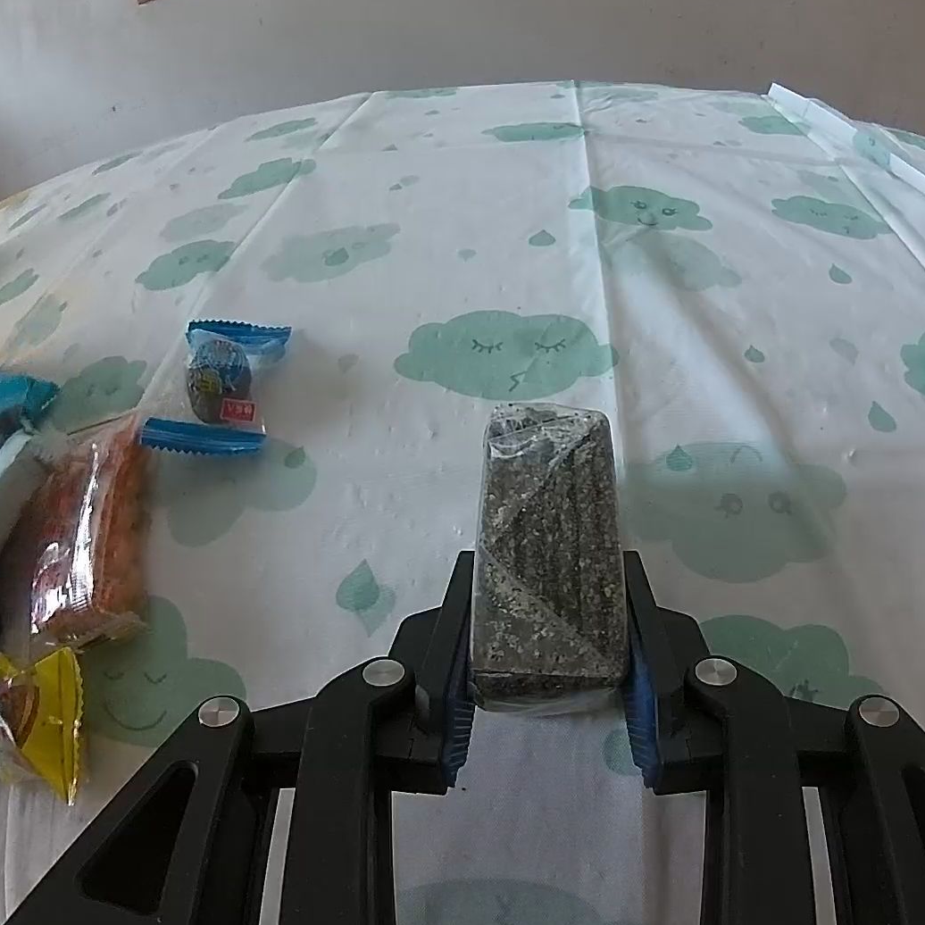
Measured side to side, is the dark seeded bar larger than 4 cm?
No.
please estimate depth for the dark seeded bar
9.1 cm.
